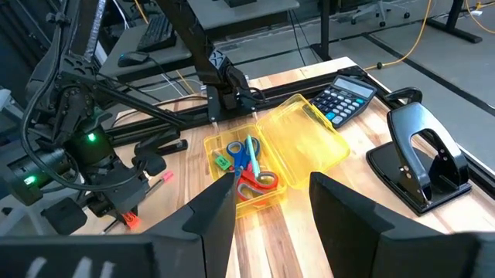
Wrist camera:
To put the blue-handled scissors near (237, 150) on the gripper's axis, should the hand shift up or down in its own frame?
down
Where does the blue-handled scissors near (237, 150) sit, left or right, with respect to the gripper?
left
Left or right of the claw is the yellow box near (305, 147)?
right
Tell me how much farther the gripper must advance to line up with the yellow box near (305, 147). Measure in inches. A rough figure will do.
approx. 16 inches
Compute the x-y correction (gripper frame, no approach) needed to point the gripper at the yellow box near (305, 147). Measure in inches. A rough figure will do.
4 inches to the right, 6 inches down
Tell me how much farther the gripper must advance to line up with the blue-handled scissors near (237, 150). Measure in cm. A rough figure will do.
approx. 41 centimeters
